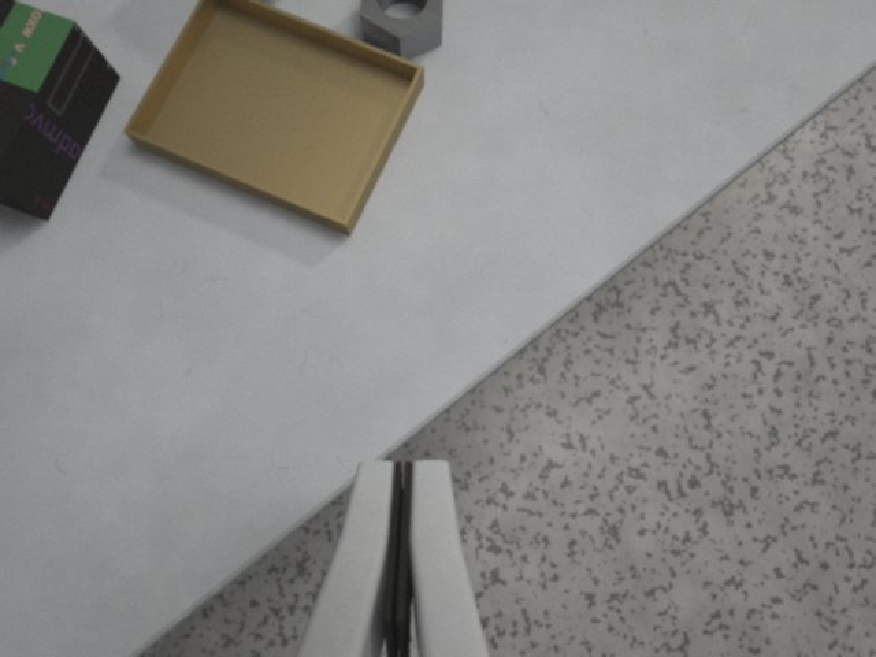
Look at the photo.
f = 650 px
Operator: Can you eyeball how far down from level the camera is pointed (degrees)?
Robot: 79°.
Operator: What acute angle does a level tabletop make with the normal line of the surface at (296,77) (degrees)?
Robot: 90°.
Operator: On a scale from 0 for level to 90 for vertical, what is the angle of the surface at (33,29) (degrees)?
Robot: 0°.
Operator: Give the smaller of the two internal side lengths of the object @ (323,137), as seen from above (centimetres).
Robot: 8 centimetres.
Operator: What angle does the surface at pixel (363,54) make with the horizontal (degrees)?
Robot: 88°.
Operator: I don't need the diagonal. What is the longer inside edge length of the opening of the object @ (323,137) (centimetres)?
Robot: 11 centimetres.
